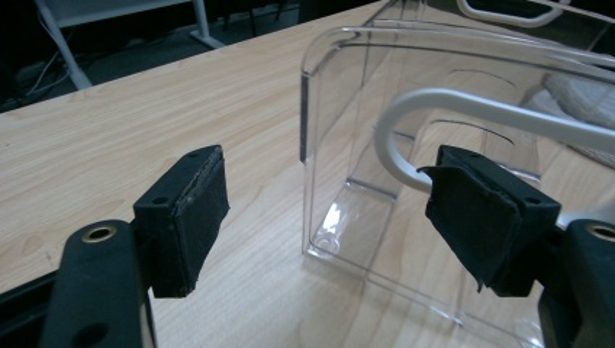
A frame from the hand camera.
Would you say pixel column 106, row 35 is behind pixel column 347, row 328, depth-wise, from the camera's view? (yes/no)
Yes
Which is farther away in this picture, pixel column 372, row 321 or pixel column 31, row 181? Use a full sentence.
Of pixel column 372, row 321 and pixel column 31, row 181, the one with the larger depth is pixel column 31, row 181.
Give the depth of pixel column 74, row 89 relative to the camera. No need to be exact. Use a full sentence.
Looking through the camera, pixel column 74, row 89 is about 1.55 m away.
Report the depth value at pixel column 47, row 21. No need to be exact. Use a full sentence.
As far as I can tell, pixel column 47, row 21 is 1.41 m from the camera.
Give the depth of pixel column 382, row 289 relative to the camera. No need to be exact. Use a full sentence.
The distance between the lens and pixel column 382, row 289 is 0.19 m.
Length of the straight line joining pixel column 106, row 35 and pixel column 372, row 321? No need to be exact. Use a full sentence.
From pixel column 106, row 35 to pixel column 372, row 321 it is 2.18 m.
